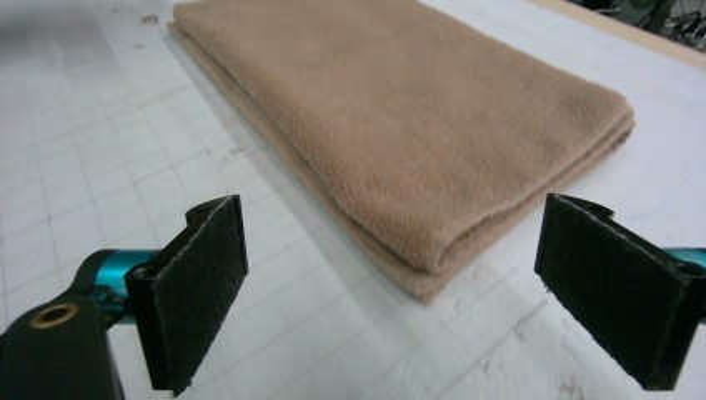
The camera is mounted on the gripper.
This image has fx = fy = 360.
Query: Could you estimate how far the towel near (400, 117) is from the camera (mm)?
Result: Around 225 mm.
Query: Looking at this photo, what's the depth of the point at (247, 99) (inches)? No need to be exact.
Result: Around 10 in.
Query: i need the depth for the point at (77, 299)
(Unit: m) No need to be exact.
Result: Around 0.06 m.
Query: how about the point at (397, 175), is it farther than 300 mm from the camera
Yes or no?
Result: No.
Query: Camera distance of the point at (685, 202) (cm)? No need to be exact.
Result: Around 20 cm.
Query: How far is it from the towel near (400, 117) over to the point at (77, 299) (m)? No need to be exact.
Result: Around 0.19 m.
